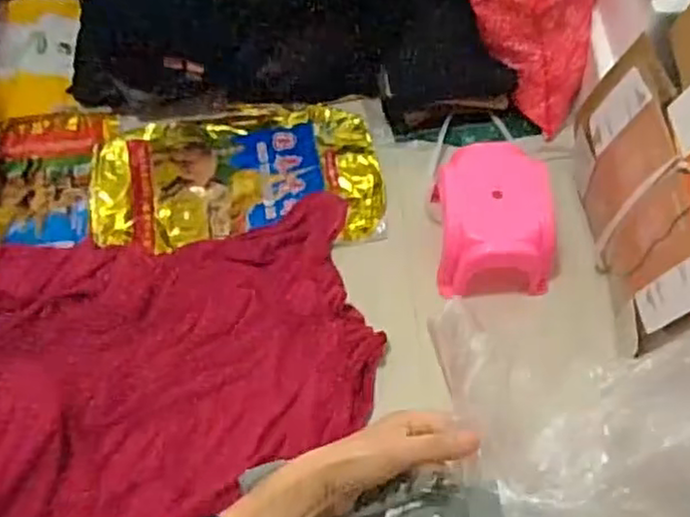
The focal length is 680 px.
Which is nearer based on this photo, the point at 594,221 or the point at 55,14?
the point at 594,221

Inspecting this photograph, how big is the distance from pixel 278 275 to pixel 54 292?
0.450m

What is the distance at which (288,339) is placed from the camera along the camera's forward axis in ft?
4.609

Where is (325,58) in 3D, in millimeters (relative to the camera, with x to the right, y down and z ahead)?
(-41, -464, 1615)

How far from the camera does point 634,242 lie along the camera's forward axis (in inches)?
49.11

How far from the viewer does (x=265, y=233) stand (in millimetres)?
1564

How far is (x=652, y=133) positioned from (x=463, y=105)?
54.5 cm

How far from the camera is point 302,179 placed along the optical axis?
161.2 centimetres

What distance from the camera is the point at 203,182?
1.614m

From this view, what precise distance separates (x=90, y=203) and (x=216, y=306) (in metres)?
0.379

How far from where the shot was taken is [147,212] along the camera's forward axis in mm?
1577

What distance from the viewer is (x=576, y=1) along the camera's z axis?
56.36 inches

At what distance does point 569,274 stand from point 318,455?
1205mm

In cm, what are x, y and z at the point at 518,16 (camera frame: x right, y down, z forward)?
(37.4, -52.0, 144.9)

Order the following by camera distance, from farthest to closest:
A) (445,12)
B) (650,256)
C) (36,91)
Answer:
(36,91), (445,12), (650,256)

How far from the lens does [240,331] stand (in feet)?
4.680

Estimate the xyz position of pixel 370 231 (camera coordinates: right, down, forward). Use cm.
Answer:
(6.0, -6.1, 155.3)

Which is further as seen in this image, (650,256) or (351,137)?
(351,137)

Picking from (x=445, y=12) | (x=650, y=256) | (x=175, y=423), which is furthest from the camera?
(x=445, y=12)

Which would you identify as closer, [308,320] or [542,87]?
[308,320]

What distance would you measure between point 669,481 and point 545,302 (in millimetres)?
1210

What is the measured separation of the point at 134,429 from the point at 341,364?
0.415 meters

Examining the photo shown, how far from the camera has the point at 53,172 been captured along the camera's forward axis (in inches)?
63.72
